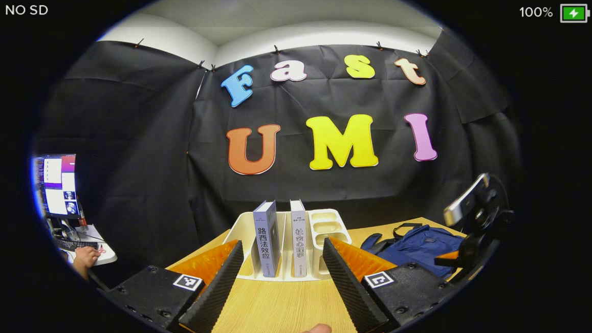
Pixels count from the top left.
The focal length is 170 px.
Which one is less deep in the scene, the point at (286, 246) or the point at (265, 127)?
The nearer one is the point at (286, 246).
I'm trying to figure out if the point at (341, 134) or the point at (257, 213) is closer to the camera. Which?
Closer: the point at (257, 213)
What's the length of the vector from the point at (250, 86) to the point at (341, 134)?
Around 26.7 inches.
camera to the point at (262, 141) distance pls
Its depth is about 32.7 inches.
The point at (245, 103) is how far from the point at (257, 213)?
Close to 31.4 inches.
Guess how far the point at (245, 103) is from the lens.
34.7 inches or so.
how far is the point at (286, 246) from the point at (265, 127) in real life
~26.0 inches
